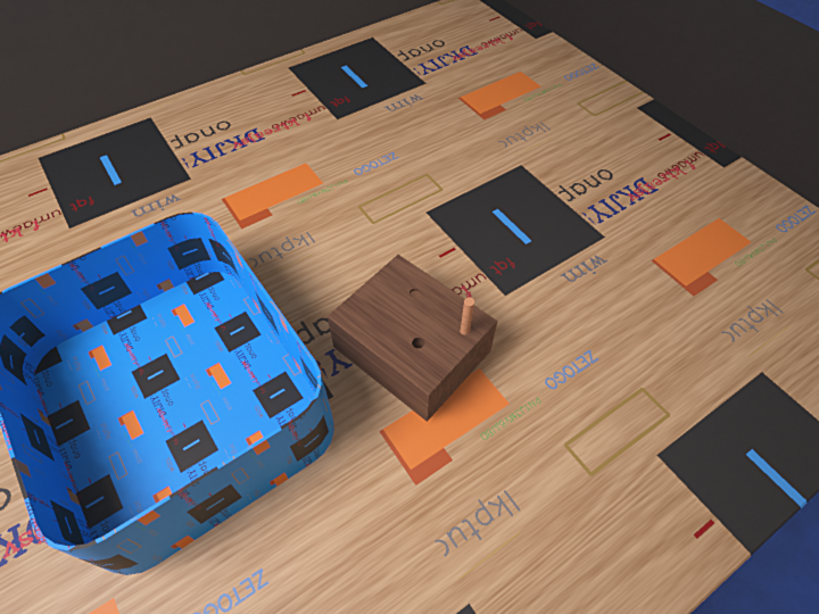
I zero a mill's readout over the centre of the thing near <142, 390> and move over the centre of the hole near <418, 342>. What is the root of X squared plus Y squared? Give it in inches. 9.5
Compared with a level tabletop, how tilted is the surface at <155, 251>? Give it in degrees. 90
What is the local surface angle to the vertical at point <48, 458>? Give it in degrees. 0
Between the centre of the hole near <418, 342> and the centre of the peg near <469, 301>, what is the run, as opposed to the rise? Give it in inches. 1.8
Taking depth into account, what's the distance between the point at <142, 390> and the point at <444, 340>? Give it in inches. 12.1
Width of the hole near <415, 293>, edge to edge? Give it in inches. 0.5
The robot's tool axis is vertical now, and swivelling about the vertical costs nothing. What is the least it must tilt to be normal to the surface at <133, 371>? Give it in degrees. 0
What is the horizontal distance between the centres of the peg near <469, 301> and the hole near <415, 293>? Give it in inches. 2.6
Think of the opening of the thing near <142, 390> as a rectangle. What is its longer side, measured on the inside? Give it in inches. 10.5
